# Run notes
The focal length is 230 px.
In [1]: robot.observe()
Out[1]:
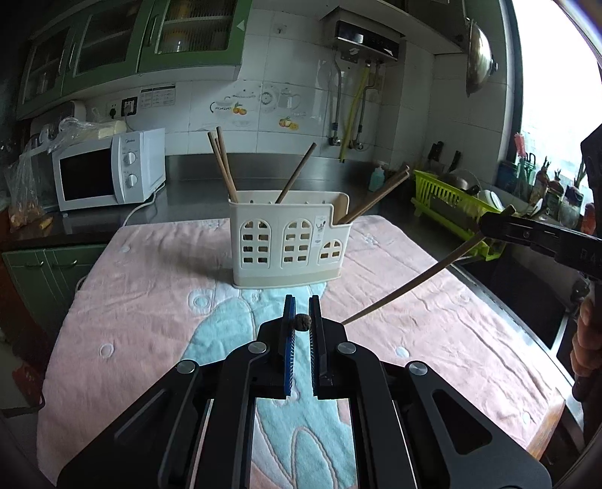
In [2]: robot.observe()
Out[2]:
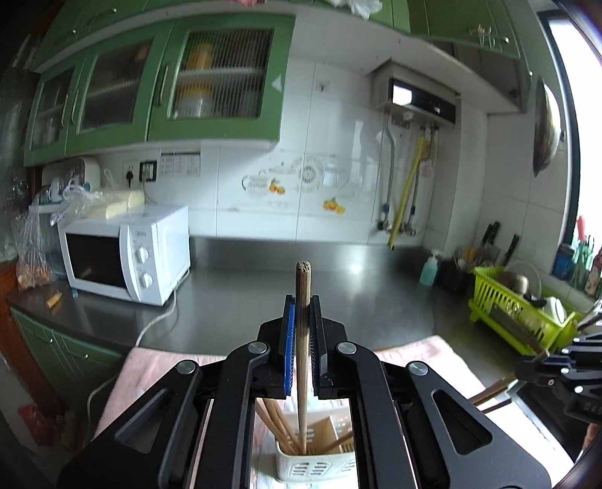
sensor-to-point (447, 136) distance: 848 mm
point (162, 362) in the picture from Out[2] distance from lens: 373 mm
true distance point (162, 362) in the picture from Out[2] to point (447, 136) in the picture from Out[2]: 1311 mm
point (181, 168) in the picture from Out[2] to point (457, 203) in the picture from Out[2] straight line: 1179 mm
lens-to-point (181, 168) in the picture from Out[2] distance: 786 mm
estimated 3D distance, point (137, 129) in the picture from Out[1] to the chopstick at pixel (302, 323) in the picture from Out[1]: 1147 mm
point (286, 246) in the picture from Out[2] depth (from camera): 946 mm
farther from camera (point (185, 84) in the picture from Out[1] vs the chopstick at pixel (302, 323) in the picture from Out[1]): point (185, 84) in the picture from Out[1]
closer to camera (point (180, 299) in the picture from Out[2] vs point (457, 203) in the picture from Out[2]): point (180, 299) in the picture from Out[2]
